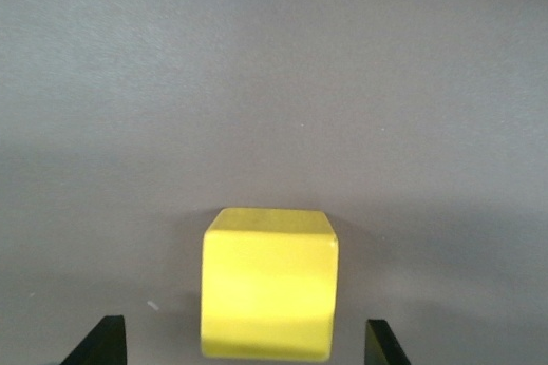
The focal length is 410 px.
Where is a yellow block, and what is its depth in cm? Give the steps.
Pixel: (269, 258)
Edges: (201, 281), (336, 287)
Span in the image = √((336 − 201)² + (287 − 281)²) = 135 px
Real span ≈ 4.9 cm
Depth = focal length × real span ÷ span in the image = 410 × 4.9 ÷ 135 = 14.9 cm
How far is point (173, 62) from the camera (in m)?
0.189
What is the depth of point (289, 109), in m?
0.190
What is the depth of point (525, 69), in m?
0.186
